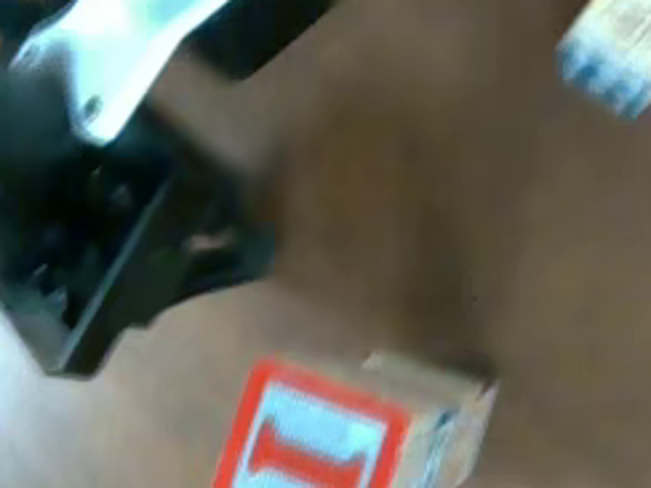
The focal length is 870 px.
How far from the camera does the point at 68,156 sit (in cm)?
21.4

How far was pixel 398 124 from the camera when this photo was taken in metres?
0.311

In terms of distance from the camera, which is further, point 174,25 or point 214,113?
point 214,113

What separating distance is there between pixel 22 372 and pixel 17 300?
124mm

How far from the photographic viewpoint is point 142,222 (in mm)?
205

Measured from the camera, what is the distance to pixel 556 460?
0.281m

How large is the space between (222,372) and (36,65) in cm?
13.2

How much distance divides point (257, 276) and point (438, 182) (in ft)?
0.234

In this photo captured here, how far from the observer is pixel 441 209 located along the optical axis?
0.302 m

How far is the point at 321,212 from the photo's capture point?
31.3 cm

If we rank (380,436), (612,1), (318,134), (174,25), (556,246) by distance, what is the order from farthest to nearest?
(318,134) → (556,246) → (612,1) → (174,25) → (380,436)

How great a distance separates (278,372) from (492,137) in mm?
175

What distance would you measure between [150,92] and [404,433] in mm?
230

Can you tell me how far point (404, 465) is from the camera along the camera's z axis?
0.487ft

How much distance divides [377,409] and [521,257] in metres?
0.160

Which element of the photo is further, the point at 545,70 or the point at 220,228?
the point at 545,70

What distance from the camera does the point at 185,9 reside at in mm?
209

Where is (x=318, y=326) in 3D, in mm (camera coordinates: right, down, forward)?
(-3, 29, 307)

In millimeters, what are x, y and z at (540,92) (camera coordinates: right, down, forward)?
(73, -52, 299)

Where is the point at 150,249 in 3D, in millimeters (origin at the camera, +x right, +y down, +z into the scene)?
(-43, 1, 210)

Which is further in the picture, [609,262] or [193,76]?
[193,76]

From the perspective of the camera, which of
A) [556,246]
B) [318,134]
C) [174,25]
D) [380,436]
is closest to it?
[380,436]

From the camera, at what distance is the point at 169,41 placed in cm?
20.9
